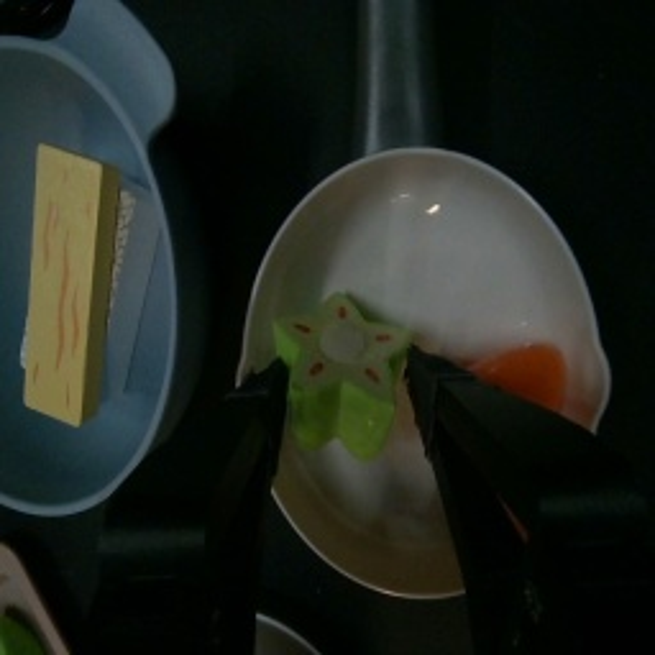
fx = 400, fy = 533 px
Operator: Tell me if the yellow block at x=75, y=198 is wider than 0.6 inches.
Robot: Yes.
